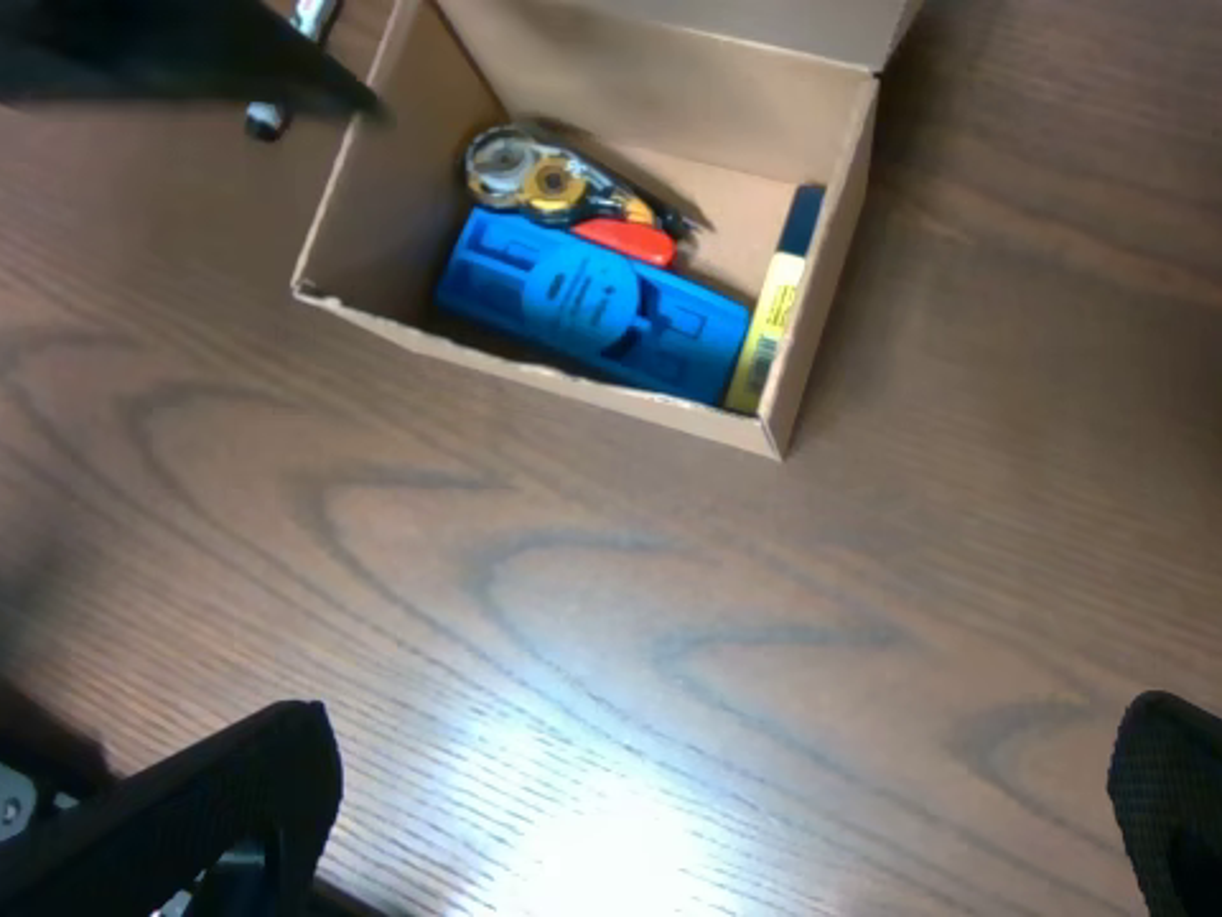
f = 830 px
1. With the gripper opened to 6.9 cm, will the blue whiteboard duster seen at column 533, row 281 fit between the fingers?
Yes.
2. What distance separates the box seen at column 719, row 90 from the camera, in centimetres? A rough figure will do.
Roughly 34 cm.
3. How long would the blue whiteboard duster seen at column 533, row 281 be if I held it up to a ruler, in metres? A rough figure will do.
Roughly 0.14 m.
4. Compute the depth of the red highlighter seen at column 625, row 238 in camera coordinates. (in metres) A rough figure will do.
Roughly 0.38 m.
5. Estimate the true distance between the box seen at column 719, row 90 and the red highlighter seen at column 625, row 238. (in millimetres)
Roughly 77 mm.
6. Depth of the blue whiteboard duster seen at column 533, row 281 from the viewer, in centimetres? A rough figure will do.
Roughly 38 cm.
